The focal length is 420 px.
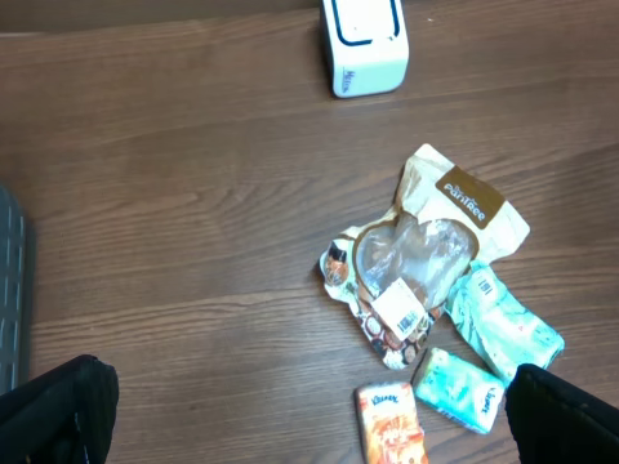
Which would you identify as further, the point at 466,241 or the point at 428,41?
the point at 428,41

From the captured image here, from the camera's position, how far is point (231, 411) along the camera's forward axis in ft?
1.317

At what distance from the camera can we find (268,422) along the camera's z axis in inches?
15.74

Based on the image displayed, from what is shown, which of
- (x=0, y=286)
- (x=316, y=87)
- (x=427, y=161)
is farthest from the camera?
(x=316, y=87)

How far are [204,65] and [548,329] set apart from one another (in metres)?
0.496

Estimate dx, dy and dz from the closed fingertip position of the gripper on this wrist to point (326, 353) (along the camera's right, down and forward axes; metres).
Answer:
(0.019, 0.089, 0.327)

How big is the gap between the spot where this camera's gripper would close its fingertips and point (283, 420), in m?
0.340

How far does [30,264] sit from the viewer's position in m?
0.439

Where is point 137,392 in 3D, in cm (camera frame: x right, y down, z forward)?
(-16.7, 15.6, 40.4)

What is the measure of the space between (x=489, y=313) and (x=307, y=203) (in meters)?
0.222

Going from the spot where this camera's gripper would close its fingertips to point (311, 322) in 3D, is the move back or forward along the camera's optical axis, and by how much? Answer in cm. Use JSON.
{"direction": "forward", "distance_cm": 33.7}

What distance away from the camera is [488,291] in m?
0.426

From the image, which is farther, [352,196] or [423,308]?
[352,196]

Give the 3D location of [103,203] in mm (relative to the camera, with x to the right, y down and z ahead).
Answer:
(-230, -32, 466)

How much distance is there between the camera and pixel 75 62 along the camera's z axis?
52.6 cm

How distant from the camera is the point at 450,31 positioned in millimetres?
563

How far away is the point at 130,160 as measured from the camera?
0.484 metres

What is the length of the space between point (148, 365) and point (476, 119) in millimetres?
469

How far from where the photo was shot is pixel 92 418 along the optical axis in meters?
0.089

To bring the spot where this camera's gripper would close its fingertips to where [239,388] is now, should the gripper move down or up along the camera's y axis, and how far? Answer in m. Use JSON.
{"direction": "down", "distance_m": 0.119}

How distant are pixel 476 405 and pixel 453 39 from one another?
455 millimetres

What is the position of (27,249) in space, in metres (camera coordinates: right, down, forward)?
(-0.290, 0.018, 0.427)

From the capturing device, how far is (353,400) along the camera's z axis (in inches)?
16.11

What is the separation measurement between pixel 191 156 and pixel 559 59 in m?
0.496

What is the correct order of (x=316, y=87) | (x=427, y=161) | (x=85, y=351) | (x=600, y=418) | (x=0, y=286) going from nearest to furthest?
(x=600, y=418) → (x=0, y=286) → (x=85, y=351) → (x=427, y=161) → (x=316, y=87)

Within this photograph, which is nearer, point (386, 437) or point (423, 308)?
point (386, 437)

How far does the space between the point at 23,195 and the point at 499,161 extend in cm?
55.1
